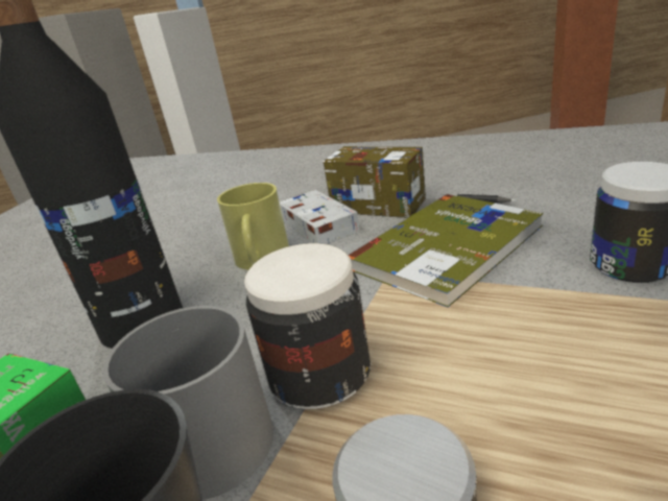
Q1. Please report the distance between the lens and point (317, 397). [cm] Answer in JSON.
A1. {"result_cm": 37.2}

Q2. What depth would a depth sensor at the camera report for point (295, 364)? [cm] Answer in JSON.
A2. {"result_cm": 35.8}

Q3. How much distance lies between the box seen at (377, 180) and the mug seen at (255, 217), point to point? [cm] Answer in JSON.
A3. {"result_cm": 18.4}

